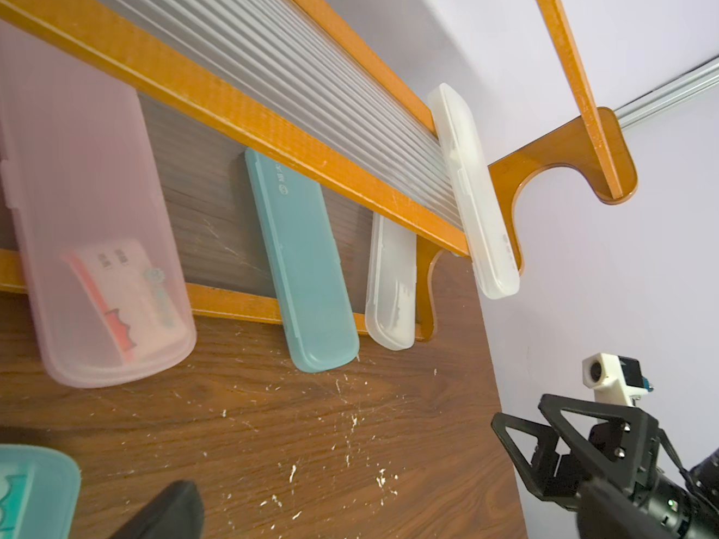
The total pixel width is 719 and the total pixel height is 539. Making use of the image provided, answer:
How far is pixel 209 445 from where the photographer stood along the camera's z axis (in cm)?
28.4

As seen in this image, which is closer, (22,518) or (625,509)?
(625,509)

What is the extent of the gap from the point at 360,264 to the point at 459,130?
186mm

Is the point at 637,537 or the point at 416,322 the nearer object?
the point at 637,537

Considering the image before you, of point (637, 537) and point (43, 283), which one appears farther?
point (43, 283)

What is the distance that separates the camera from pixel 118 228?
25.0 cm

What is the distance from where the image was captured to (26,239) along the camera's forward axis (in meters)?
0.22

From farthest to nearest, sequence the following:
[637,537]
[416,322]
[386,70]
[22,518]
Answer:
[416,322] > [386,70] > [22,518] > [637,537]

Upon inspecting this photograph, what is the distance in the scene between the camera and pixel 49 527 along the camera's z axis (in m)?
0.20

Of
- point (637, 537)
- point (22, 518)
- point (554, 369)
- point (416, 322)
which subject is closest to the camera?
point (637, 537)

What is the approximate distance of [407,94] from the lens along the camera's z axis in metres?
0.35

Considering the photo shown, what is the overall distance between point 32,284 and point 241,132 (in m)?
0.14

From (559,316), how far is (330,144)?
0.59 meters

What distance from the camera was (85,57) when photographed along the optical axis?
0.15 meters

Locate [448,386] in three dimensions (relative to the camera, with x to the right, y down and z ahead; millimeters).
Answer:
(141, 172, 555)

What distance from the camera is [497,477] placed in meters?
0.58

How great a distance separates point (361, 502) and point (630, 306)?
52.8 centimetres

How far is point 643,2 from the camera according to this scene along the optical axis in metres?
0.46

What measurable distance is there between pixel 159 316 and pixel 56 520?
0.351 feet

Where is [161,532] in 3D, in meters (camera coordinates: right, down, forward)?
(-0.042, 0.053, 0.082)

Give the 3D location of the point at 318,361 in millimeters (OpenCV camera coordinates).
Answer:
(-34, 78, 330)

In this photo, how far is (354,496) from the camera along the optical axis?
362 mm

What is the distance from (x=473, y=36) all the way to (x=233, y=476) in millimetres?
559
